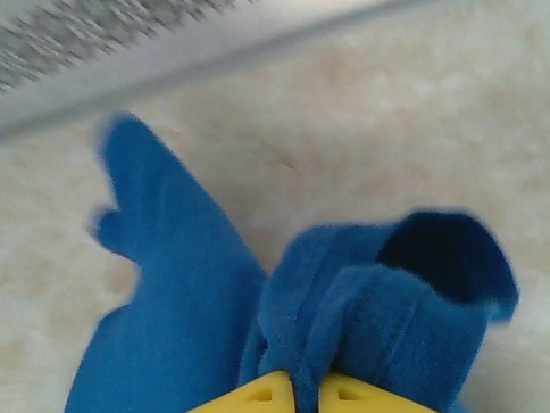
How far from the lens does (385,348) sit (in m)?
0.095

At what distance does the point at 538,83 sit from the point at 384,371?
28.8 centimetres

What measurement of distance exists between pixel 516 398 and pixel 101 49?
498mm

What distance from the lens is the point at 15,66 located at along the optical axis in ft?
1.742

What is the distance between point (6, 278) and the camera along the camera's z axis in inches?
18.97

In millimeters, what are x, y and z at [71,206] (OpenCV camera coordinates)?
(-215, 0, 481)

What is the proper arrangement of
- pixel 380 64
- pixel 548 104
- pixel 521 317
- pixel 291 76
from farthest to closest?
1. pixel 291 76
2. pixel 380 64
3. pixel 548 104
4. pixel 521 317

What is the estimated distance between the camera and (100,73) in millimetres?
529

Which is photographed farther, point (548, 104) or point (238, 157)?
point (238, 157)

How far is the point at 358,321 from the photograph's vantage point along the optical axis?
96 millimetres

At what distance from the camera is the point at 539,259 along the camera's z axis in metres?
0.257

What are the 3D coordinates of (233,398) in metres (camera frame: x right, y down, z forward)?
(-0.007, 0.034, 0.077)

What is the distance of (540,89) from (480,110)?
0.133 feet

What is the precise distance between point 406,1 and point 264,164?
0.187 m

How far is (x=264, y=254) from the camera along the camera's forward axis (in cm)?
34.9

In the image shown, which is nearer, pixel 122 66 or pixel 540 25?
pixel 540 25

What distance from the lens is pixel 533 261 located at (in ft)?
0.848
